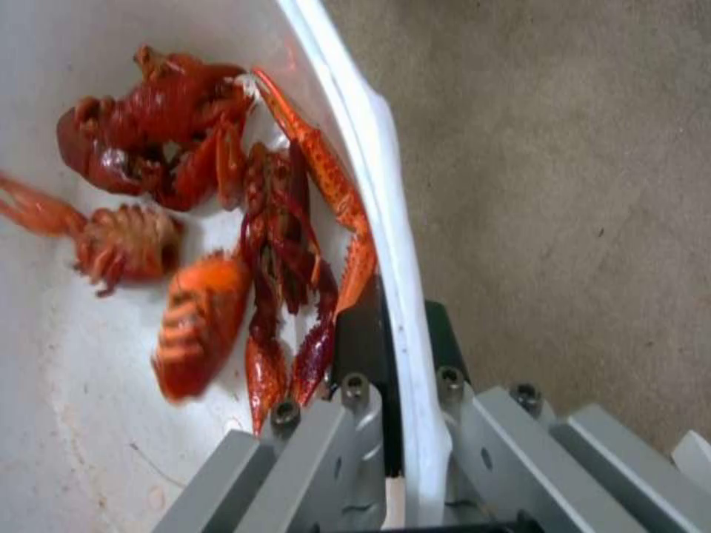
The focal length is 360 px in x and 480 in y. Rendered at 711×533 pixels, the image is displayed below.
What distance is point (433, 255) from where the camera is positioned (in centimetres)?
72.6

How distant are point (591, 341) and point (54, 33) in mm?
760

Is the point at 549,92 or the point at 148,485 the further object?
the point at 549,92

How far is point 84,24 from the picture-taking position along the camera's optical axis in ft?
0.552

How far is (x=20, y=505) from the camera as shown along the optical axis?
7.06 inches

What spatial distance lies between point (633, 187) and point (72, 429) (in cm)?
75.0

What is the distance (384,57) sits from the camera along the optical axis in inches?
27.80

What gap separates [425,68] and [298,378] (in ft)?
2.056

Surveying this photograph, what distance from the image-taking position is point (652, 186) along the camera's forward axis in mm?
588

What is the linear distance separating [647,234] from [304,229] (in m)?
0.667

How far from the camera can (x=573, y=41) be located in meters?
0.597

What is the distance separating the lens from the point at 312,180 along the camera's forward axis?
167mm

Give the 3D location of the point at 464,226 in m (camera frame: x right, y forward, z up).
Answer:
(0.209, 0.697, 0.059)

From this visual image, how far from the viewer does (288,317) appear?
0.176 meters

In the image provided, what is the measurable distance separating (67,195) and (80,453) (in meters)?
0.104

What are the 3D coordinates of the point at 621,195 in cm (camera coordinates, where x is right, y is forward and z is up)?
(44.4, 60.3, 8.9)

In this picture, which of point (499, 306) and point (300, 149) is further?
point (499, 306)

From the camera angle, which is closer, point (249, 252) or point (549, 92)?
point (249, 252)

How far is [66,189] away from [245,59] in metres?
0.114

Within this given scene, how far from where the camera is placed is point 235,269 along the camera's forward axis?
17.5 cm

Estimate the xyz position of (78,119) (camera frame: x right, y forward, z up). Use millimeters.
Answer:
(-137, 178, 55)
